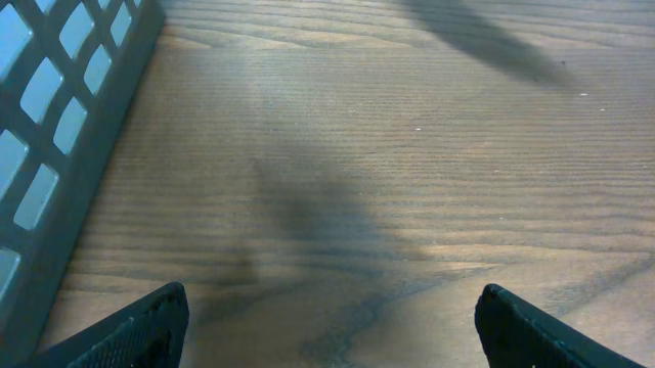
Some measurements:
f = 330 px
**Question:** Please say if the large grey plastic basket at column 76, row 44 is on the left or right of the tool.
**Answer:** Left

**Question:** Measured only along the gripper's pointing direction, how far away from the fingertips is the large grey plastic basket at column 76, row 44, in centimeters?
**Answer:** 8.8 cm

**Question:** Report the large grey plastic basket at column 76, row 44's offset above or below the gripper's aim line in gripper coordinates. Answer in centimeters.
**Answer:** Up by 6.4 cm

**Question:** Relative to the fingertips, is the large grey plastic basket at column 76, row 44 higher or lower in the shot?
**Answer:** Higher

